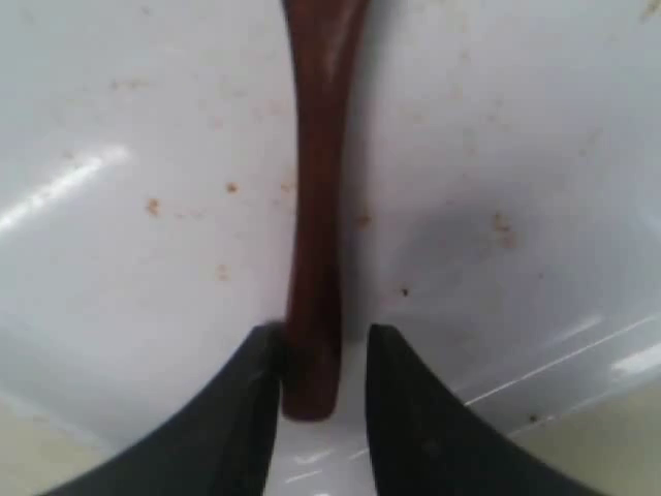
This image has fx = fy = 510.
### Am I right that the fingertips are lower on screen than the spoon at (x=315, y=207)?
Yes.

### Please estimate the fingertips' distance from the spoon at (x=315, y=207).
4.0 centimeters.

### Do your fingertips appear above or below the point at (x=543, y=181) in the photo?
Below.

